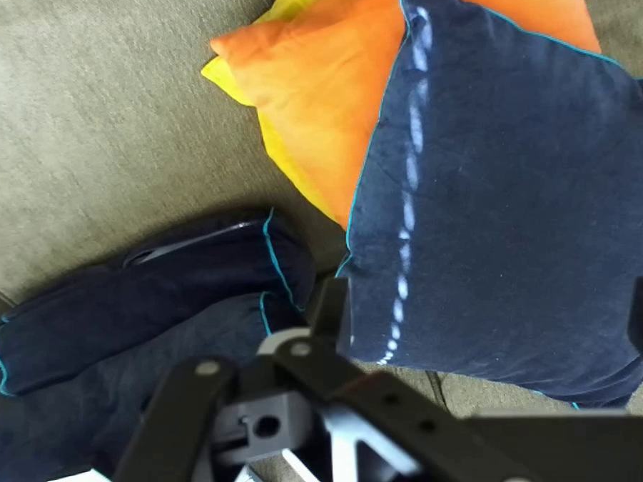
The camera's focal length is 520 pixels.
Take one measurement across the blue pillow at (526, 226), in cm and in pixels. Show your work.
Real size ≈ 33.9 cm
Edges: (475, 376), (586, 52)
Size in pixels = sqrt((586 - 475)^2 + (376 - 52)^2) = 342 px
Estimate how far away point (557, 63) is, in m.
0.454
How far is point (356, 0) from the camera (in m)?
0.520
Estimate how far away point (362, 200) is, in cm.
51.0
